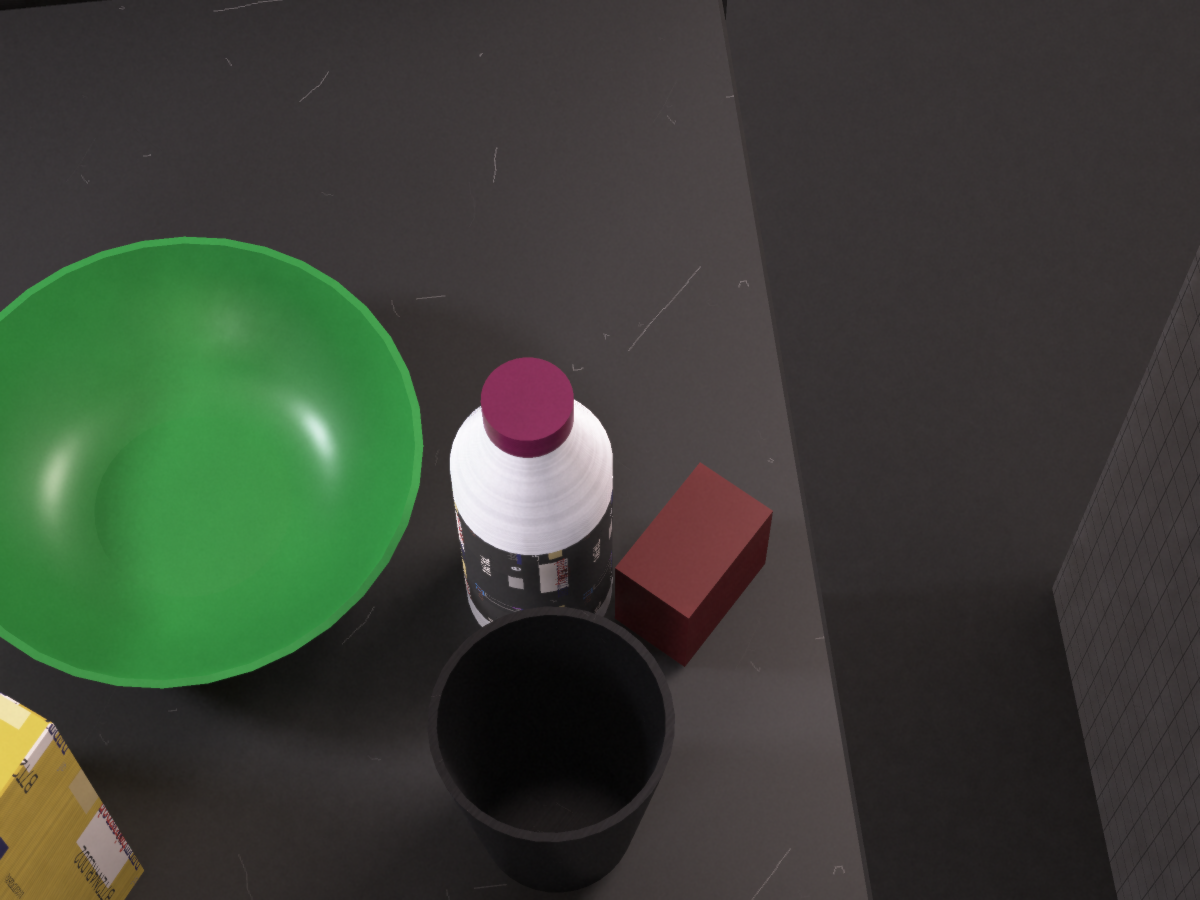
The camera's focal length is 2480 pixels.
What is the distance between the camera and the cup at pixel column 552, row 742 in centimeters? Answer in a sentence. The cup at pixel column 552, row 742 sits about 91 cm away.
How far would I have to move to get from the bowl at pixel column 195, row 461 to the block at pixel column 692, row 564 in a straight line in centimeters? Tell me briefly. 20 cm
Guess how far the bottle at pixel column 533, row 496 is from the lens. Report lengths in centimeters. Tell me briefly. Approximately 82 cm.
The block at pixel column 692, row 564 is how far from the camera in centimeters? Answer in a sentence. That's 89 cm.
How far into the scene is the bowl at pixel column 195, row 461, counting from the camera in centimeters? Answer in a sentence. I'd say 96 cm.
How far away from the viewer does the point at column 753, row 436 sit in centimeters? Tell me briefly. Approximately 97 cm.
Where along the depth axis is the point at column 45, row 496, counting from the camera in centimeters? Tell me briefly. Looks like 95 cm.
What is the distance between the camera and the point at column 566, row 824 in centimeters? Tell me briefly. About 90 cm.
